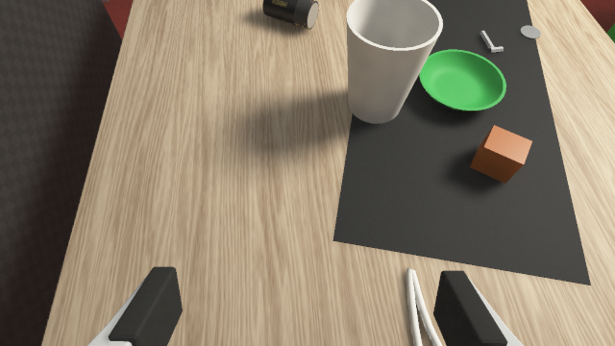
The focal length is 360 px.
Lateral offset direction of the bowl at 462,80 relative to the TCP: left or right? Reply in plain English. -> Going by the photo, right.
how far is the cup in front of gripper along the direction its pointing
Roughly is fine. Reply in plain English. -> 227 mm forward.
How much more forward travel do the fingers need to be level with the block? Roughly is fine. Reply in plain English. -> I'd say 217 mm.
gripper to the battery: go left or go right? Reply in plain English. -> left
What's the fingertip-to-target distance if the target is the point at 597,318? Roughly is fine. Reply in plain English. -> About 293 mm straight-line.
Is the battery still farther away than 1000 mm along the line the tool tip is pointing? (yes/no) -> no
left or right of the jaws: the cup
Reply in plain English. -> Looks like right.
